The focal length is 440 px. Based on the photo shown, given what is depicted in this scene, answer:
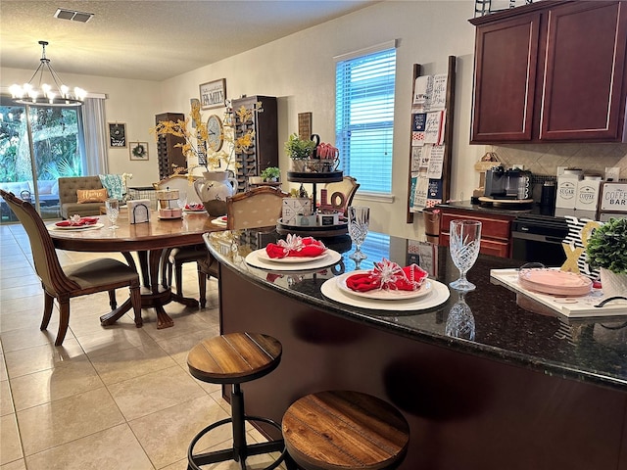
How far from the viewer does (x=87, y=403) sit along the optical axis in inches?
93.1

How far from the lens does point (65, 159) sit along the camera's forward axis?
8711 mm

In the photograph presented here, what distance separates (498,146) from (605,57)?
1024 millimetres

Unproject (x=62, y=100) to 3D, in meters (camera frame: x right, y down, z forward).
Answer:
(-3.72, -1.99, 6.55)

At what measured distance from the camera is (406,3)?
4199 mm

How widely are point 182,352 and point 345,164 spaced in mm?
3061

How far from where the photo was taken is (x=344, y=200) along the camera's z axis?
15.5 feet

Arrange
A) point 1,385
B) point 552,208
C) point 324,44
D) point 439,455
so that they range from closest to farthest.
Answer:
point 439,455
point 1,385
point 552,208
point 324,44

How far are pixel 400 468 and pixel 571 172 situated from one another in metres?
2.61

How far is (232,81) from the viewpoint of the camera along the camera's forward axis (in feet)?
22.6

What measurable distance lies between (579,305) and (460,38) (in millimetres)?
3312

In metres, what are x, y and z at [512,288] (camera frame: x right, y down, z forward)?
(0.59, 0.16, 1.30)

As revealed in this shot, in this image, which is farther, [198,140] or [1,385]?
[198,140]

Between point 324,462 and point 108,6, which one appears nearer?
point 324,462

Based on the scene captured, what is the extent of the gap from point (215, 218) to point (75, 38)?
3.86m

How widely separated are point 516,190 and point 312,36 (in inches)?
128

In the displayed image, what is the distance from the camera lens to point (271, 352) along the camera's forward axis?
5.39 feet

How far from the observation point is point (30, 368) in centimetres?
275

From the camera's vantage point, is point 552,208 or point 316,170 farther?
point 552,208

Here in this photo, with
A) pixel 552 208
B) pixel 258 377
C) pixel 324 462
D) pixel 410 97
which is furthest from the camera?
pixel 410 97

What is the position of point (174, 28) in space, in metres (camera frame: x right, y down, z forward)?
(-1.66, -2.47, 5.30)

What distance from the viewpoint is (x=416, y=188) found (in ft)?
13.7

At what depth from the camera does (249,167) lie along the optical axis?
618cm
